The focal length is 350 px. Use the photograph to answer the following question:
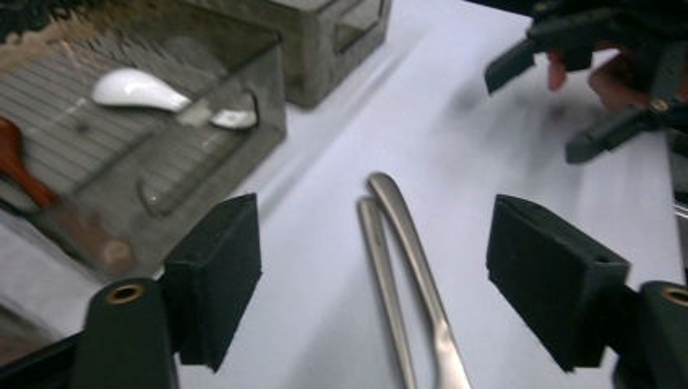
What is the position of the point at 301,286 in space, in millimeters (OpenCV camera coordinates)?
(-23, 50, 191)

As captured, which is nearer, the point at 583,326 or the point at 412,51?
the point at 583,326

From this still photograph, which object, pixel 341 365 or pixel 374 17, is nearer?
pixel 341 365

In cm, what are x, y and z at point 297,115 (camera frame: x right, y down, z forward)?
(-3.7, -6.2, 27.7)

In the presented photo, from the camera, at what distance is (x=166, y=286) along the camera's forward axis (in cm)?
6.8

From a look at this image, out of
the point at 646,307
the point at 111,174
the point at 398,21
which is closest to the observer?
the point at 646,307

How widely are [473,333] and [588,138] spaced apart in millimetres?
125

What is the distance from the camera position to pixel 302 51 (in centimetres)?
24.2

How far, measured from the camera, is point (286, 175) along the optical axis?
0.238m

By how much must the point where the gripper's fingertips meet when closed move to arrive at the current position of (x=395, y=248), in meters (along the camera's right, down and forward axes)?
(0.020, 0.024, 0.094)

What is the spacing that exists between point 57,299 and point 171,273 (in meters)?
0.163

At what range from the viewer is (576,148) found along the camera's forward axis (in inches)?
7.70

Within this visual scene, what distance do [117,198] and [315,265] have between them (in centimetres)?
10.2

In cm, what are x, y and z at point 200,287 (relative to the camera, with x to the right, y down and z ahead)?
(-2.7, 1.8, 6.7)

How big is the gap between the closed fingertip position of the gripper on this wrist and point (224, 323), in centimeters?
5.6

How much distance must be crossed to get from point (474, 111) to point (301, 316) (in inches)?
8.60

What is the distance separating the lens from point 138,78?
0.866 ft

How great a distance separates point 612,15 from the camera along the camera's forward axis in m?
0.224

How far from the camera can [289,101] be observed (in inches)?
11.27

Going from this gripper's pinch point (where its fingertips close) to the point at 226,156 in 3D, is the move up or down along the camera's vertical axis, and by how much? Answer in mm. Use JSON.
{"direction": "up", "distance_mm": 30}

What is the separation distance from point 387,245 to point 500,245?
0.117 m

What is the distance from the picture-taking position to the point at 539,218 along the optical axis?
83mm

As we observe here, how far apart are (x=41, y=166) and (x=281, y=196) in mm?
159

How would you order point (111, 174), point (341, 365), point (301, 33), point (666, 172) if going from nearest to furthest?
1. point (111, 174)
2. point (341, 365)
3. point (301, 33)
4. point (666, 172)

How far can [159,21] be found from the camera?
28.0cm

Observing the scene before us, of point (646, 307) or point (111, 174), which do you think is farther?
point (111, 174)

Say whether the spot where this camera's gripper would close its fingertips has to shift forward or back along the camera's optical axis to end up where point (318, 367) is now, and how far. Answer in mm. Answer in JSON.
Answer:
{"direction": "forward", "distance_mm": 53}
